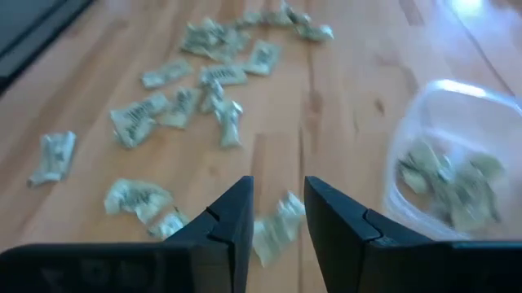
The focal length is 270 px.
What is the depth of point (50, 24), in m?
0.42
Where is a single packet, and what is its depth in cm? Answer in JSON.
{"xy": [278, 227], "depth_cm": 19.8}
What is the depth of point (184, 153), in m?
0.26
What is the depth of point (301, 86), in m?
0.30
